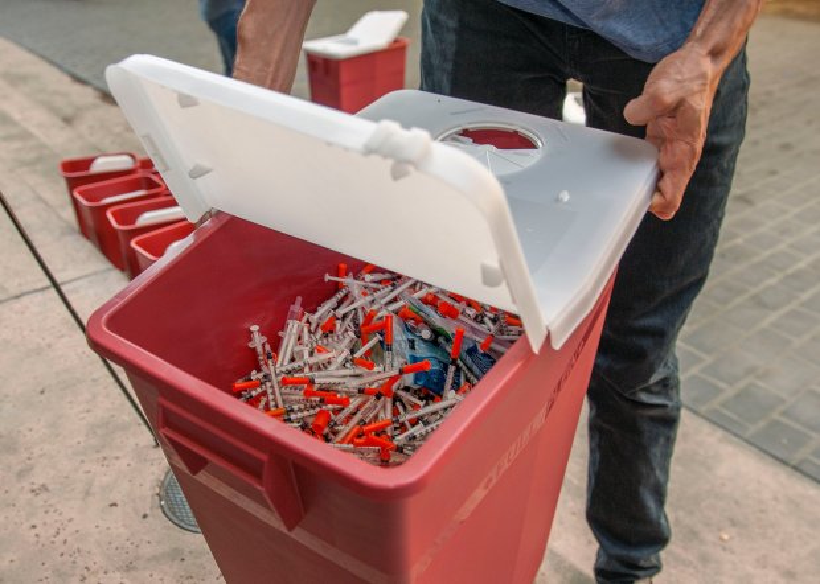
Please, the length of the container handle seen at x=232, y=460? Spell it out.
one hundred thirty millimetres

